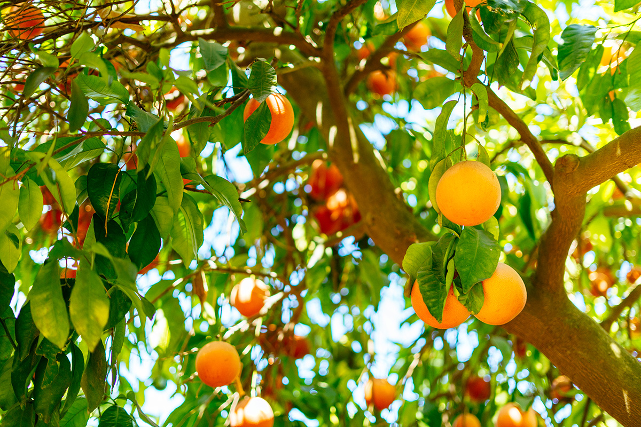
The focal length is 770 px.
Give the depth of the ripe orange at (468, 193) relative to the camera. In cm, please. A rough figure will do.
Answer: 90 cm
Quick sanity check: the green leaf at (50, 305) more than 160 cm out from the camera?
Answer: nope
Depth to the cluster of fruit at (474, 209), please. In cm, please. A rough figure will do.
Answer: 90 cm
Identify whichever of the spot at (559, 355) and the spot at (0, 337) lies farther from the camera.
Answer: the spot at (559, 355)
